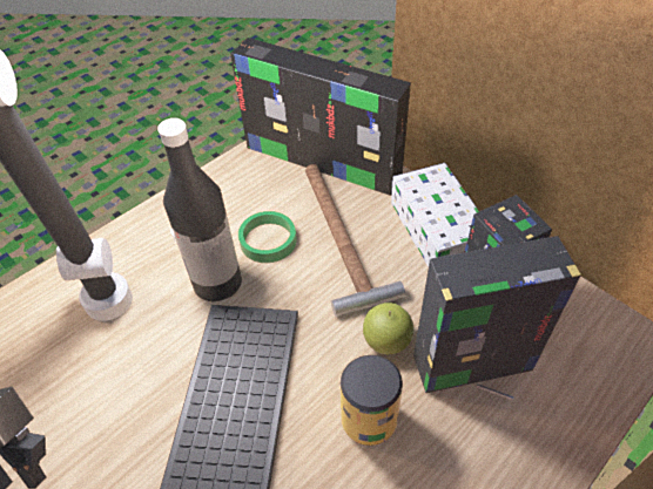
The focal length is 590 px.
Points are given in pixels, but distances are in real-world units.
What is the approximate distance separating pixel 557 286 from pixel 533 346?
5.29 inches

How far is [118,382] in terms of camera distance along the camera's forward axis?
0.822 meters

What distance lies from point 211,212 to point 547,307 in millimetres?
433

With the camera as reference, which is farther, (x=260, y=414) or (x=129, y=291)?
(x=129, y=291)

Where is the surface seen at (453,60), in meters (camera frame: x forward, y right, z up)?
(1.233, 0.268, 0.386)

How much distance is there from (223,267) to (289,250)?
133mm

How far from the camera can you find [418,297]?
89.6cm

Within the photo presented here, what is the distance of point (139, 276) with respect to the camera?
3.085ft

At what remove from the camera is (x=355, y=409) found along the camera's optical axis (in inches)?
26.66

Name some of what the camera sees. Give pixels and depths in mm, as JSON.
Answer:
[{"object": "box", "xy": [491, 311], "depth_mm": 659}, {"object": "can", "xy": [370, 399], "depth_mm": 674}, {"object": "hammer", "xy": [350, 257], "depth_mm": 919}, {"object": "bottle", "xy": [199, 219], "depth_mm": 767}]

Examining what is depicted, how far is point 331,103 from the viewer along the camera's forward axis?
3.116 ft

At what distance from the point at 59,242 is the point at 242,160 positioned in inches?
16.52

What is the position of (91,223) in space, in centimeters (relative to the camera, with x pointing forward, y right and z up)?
(229.5, -89.0, 7.9)

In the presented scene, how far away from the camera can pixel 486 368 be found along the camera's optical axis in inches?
30.41

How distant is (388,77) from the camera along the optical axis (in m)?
0.922

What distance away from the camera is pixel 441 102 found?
132.9cm
